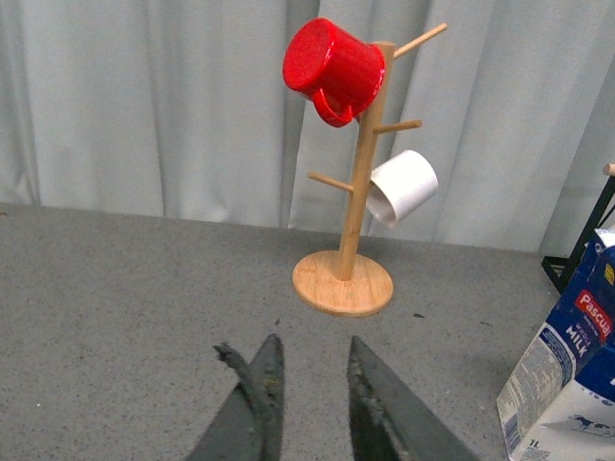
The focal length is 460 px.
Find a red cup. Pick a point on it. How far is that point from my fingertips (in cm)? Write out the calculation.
Where the fingertips would meet: at (312, 349), depth ≈ 10.2 cm
Red cup: at (334, 69), depth ≈ 40.0 cm
Forward = object depth - fingertip depth = 40.0 - 10.2 = 29.8 cm
Right of the fingertips ≈ 5.0 cm
Down from the fingertips ≈ -19.1 cm
Straight-line distance = sqrt(forward^2 + right^2 + down^2) = sqrt(29.8^2 + 5.0^2 + (-19.1)^2) = 35.7 cm
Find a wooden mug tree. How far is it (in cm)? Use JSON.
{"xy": [340, 282], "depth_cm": 58.7}
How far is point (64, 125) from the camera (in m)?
0.67
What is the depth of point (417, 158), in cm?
52.2
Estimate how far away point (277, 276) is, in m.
0.61
